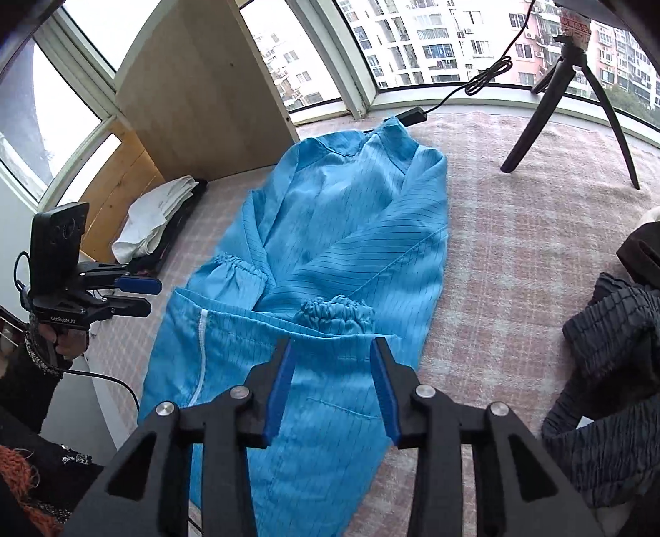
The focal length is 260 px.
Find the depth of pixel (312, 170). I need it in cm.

Estimated at 34.3cm.

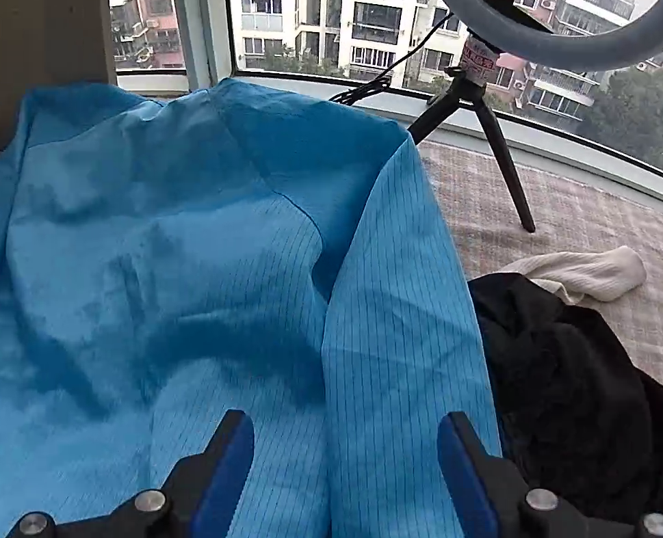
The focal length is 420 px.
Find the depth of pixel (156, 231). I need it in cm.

Estimated at 36.9cm.

